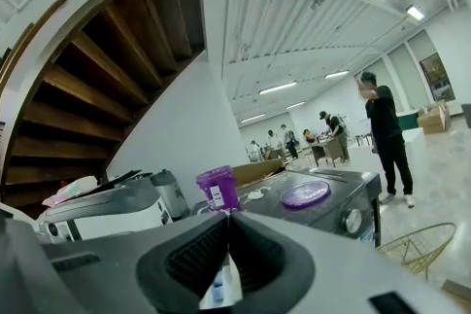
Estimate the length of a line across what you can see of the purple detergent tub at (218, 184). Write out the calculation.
Physical size ≈ 13.0 cm
Edge pixels: (205, 196), (235, 186)
Size in the image = √((235 - 205)² + (196 - 186)²) = 32 px
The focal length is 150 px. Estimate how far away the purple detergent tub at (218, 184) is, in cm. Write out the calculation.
Depth = focal length · physical size / size in the image = 150 · 13.0 / 32 = 60.9 cm
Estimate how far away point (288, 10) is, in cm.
153.8
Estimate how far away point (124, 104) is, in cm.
139.6
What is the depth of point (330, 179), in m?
0.461
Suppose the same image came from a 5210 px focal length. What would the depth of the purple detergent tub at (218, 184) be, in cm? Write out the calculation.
Depth = focal length · physical size / size in the image = 5210 · 13.0 / 32 = 2116.6 cm
